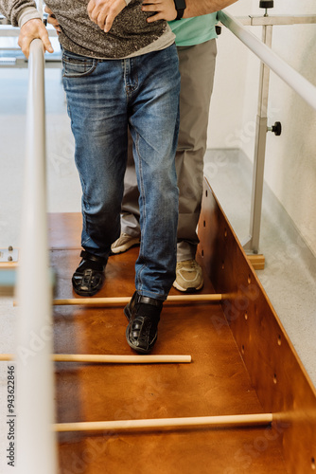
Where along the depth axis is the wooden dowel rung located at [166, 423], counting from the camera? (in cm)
297.6 centimetres
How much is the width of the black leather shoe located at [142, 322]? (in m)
0.100 metres
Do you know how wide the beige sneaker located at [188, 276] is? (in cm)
10.4 centimetres
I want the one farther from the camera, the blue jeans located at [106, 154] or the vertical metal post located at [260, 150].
the vertical metal post
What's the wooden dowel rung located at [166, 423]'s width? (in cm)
2.4 centimetres
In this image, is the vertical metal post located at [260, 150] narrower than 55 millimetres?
yes
